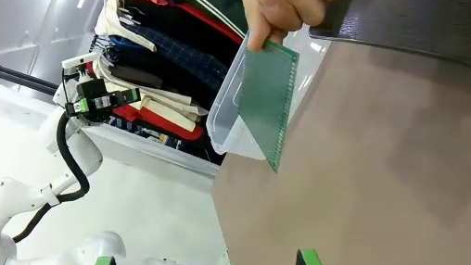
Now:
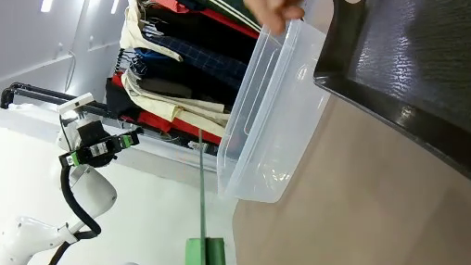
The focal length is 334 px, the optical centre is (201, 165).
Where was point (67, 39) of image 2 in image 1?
[33, 28]
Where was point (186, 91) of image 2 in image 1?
[157, 81]
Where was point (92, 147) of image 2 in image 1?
[96, 100]
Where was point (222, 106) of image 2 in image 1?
[189, 98]
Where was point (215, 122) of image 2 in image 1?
[181, 114]
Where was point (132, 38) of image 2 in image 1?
[108, 25]
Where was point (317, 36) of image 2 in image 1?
hidden
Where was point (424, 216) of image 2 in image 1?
[412, 134]
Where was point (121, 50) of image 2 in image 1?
[95, 36]
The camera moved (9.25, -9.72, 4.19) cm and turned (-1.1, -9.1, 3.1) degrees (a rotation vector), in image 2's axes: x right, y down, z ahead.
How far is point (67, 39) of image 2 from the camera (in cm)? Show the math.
In image 1: (33, 28)
Lens distortion: too large to triangulate
Estimated depth ≈ 358.7 cm
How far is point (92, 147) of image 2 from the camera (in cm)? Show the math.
In image 1: (96, 100)
Lens distortion: too large to triangulate
Estimated depth ≈ 60.3 cm
